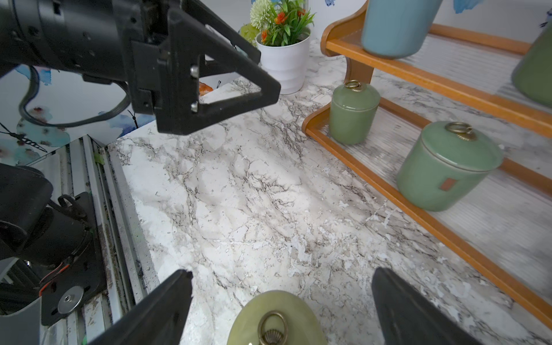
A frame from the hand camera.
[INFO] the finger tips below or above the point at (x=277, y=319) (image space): above
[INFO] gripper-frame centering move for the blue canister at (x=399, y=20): 13.1 cm to the right, 13.1 cm up
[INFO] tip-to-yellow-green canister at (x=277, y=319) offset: 0.1 cm to the left, 7.7 cm down, 2.5 cm forward
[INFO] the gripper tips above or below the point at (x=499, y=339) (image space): above
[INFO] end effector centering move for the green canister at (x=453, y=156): 19.0 cm to the right, 0.8 cm up
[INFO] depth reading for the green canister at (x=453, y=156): 21.0 cm
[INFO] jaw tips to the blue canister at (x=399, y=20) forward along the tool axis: 19.5 cm
